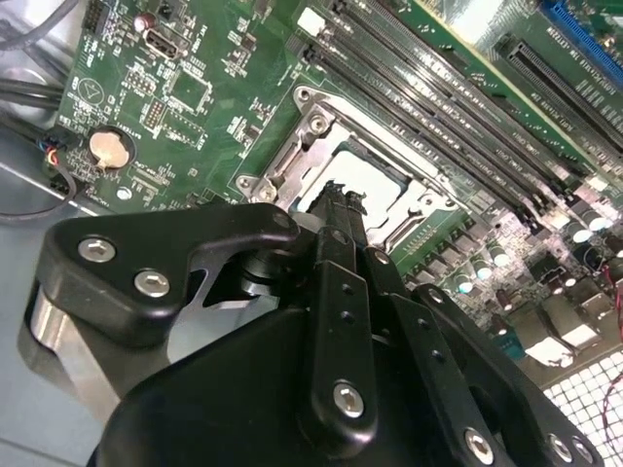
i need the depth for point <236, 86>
178 mm or so.
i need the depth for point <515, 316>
240 mm or so.
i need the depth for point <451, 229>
212 mm or so.
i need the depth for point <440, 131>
181 mm or so.
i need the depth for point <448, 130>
181 mm or so.
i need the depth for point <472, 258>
223 mm or so.
